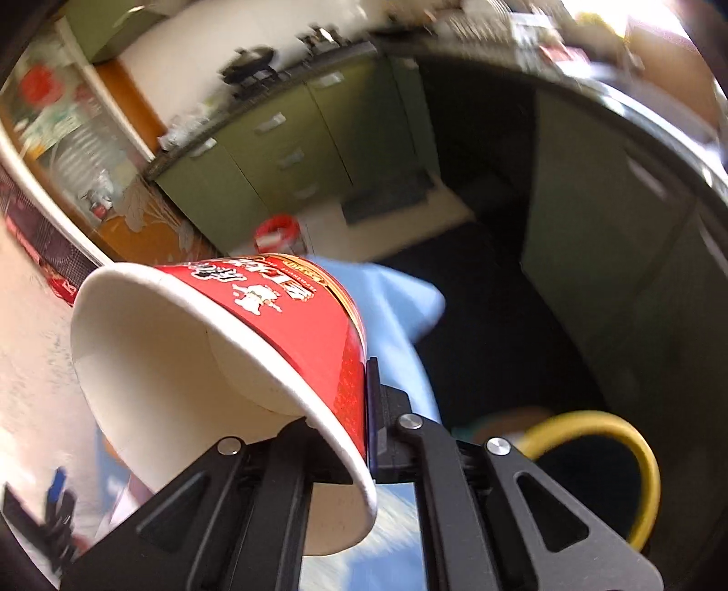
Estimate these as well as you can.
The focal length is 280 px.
the spot at (172, 373) / the spot at (192, 139) distance (cm): 132
distance from camera to the spot at (192, 139) (cm): 96
Euclidean distance the spot at (406, 426) to the spot at (479, 282) (cm): 101
depth to the spot at (406, 426) (cm): 7
sensor-to-spot at (459, 145) distance (cm): 88
spatial distance the spot at (506, 388) to the spot at (459, 145) (cm): 86
camera range to the spot at (172, 373) (cm): 11
the spot at (479, 282) distance from lens (cm): 98
